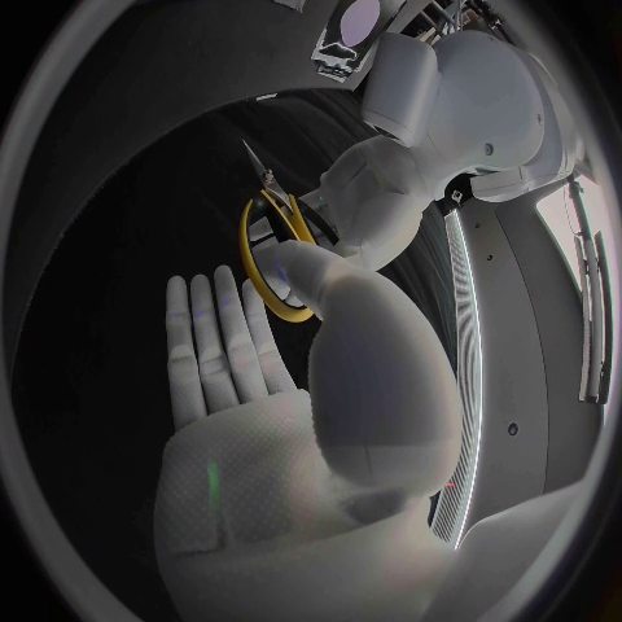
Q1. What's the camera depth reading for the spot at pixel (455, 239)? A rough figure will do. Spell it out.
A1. one hundred sixty-four centimetres

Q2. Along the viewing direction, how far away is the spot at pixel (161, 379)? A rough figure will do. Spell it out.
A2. twenty-nine centimetres

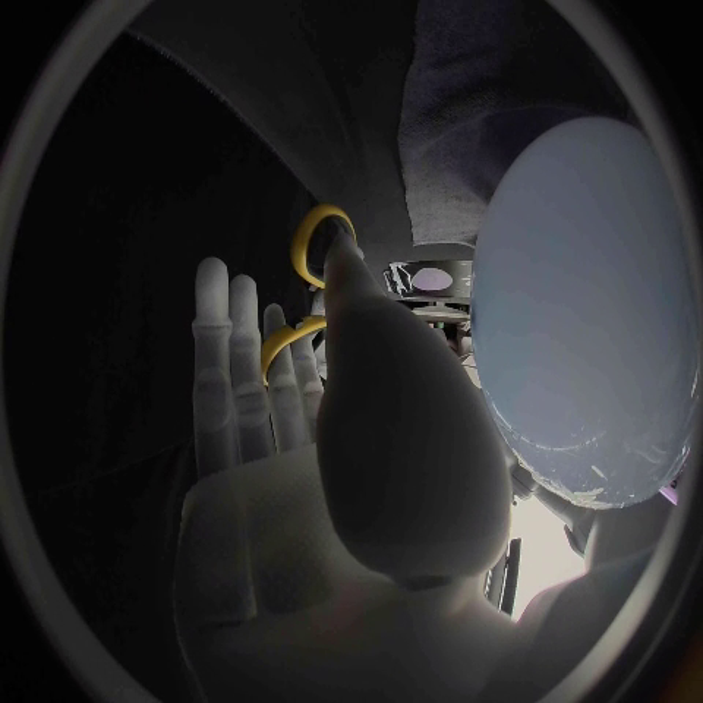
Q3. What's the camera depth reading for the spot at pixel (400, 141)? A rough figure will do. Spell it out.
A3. thirteen centimetres

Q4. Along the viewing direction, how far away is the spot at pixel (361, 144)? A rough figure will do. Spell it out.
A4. fourteen centimetres

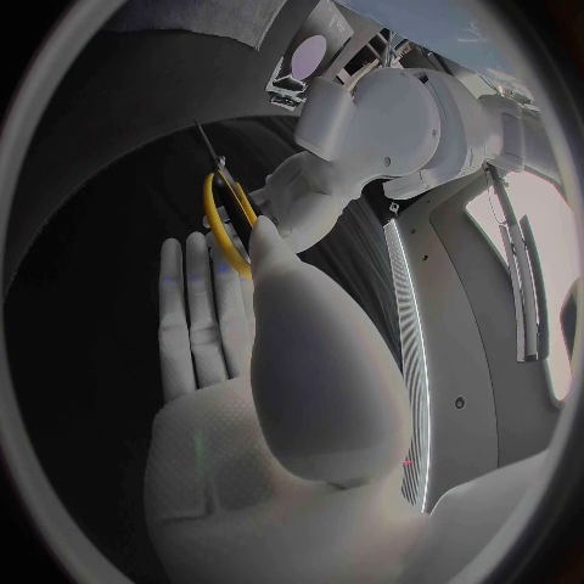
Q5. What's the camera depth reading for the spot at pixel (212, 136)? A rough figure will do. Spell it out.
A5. sixty-one centimetres

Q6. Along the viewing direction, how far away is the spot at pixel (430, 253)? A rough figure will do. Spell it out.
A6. one hundred forty-six centimetres

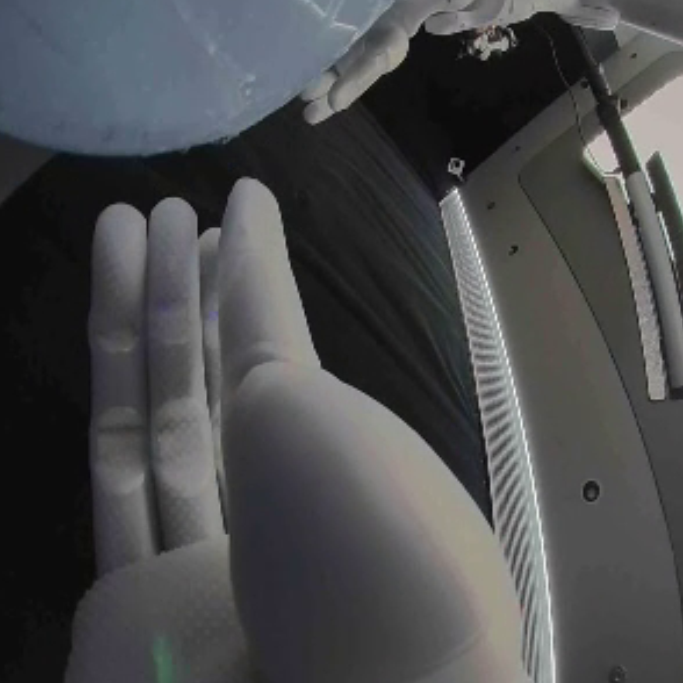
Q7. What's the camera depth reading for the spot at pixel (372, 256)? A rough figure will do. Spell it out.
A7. one hundred thirty-two centimetres

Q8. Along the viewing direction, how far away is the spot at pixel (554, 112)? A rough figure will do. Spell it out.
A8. one hundred ninety-five centimetres

